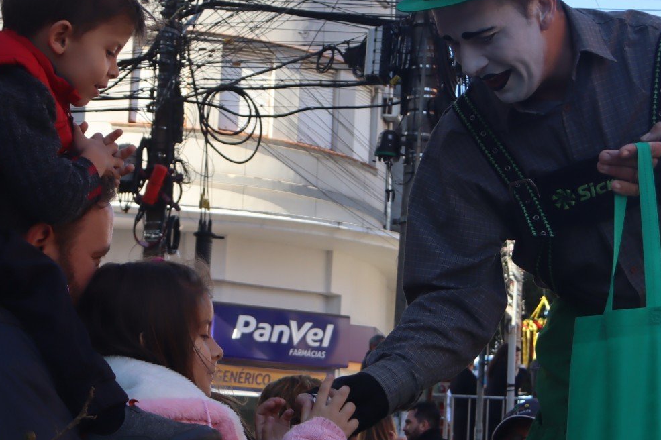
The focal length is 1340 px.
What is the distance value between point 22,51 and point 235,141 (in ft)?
72.6

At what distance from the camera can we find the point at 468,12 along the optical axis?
2633mm

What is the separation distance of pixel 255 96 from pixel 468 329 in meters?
22.0

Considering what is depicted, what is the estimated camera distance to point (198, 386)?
2.76 m

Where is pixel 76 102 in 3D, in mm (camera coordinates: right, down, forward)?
(-504, -233, 2651)

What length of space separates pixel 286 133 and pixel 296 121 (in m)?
0.34

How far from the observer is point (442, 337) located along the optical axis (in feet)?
9.06

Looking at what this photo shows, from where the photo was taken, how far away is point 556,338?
2.62 meters

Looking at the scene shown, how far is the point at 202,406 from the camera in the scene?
8.13ft

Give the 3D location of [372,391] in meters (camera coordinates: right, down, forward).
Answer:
(0.08, 0.33, 2.60)

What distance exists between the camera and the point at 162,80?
1781 centimetres

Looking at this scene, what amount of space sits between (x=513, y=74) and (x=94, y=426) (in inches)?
42.3

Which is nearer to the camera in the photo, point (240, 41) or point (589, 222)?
point (589, 222)

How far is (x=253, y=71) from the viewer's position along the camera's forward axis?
24677mm

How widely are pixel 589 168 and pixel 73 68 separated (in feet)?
3.32

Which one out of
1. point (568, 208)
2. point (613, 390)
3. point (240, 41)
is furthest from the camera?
point (240, 41)

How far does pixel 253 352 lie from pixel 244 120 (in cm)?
435

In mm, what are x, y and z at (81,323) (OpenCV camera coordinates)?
(-422, 176, 2265)

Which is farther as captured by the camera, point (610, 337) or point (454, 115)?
point (454, 115)

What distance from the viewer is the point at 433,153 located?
9.48 ft

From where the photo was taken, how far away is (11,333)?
7.08 ft

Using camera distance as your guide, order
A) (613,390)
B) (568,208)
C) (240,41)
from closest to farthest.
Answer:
(613,390)
(568,208)
(240,41)

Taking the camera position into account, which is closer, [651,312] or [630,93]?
[651,312]
